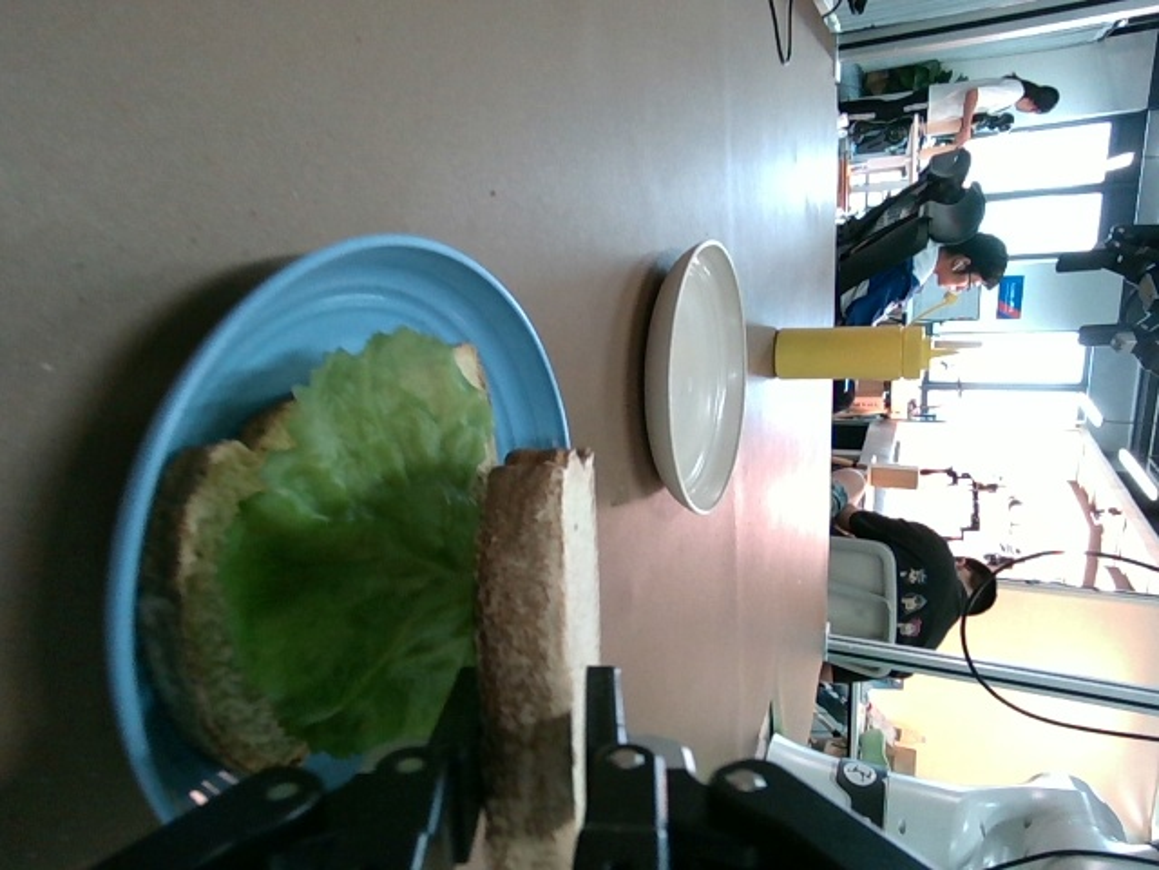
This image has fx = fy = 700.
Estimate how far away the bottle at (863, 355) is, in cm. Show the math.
Actual size ≈ 5.9 cm
Opposite edges: (862, 326), (864, 377)
Apparent size = √((864 − 862)² + (377 − 326)²) = 51 px
Distance from the camera = focal length × actual size ÷ apparent size = 700 × 5.9 ÷ 51 = 81.0 cm
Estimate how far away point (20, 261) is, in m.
0.15
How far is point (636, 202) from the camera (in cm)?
44.5
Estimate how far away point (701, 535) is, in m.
0.62
